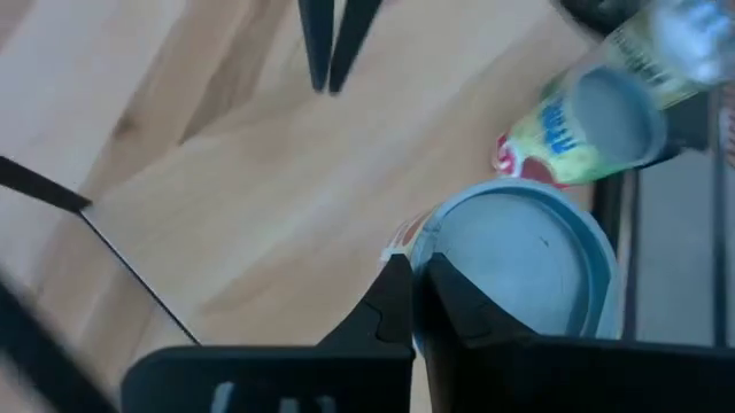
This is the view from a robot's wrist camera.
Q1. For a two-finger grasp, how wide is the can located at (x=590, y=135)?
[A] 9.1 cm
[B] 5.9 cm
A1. B

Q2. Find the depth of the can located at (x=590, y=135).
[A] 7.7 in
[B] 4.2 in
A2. A

